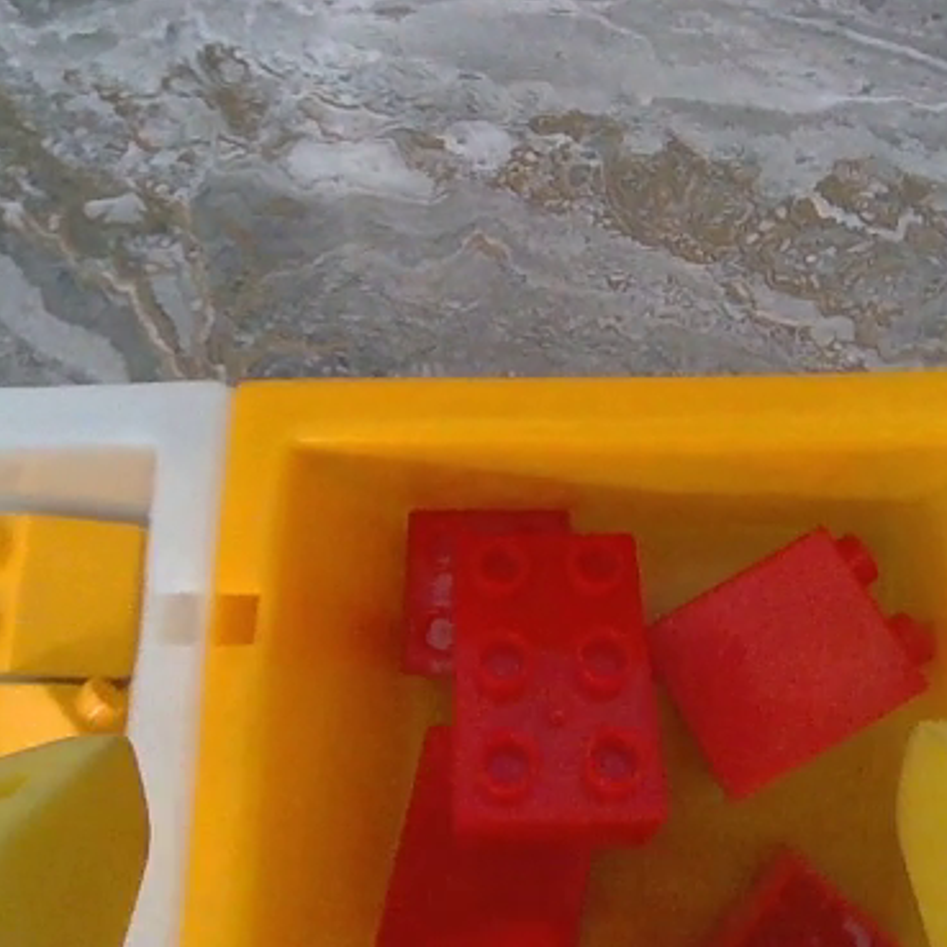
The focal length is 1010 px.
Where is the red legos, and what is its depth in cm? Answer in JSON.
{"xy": [555, 681], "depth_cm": 15.6}
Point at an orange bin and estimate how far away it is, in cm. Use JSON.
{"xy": [663, 414], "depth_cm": 13.8}
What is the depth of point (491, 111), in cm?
24.4
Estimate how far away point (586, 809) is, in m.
0.147
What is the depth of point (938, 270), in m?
0.218
